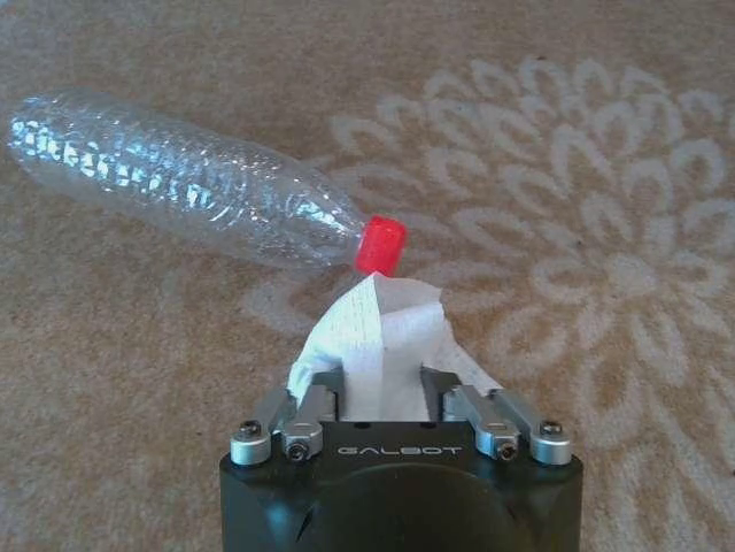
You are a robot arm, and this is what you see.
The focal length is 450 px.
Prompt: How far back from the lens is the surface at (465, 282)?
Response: 0.272m

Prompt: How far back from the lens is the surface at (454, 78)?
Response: 0.372m

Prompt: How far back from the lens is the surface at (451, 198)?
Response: 0.306m

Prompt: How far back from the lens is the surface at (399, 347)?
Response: 0.184m

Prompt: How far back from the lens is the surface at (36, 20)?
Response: 0.385m

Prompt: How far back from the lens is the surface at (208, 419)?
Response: 0.223m

